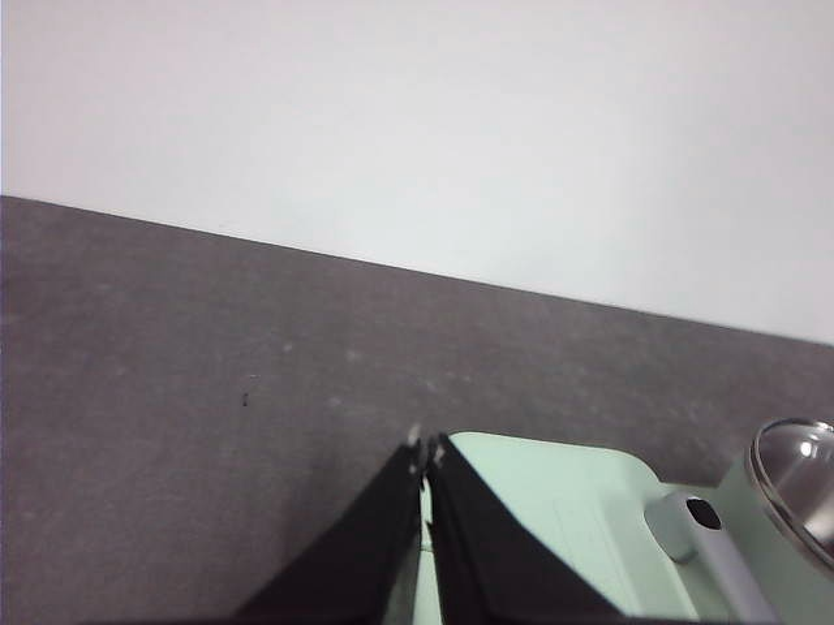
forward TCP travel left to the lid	25.6 cm
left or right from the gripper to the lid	right
